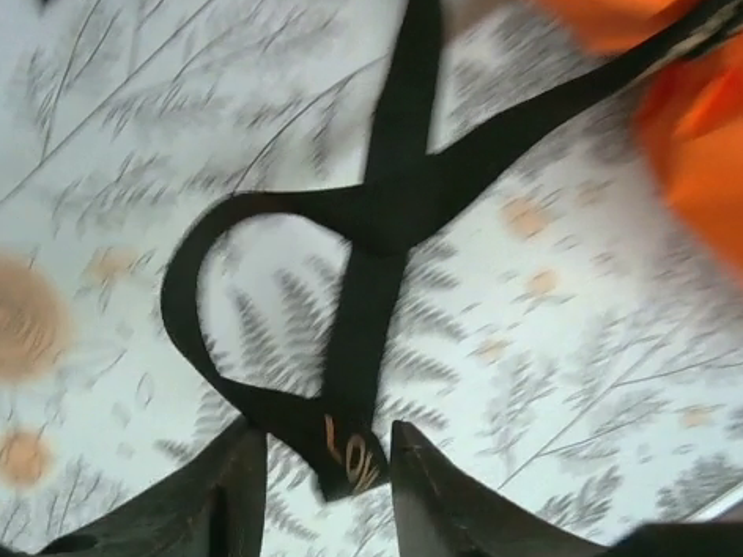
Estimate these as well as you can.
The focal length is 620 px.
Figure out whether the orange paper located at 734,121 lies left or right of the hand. right
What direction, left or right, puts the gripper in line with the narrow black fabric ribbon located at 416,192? right
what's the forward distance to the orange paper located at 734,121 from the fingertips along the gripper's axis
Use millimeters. 72 millimeters
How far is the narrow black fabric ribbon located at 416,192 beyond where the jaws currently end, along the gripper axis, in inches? 4.1 inches
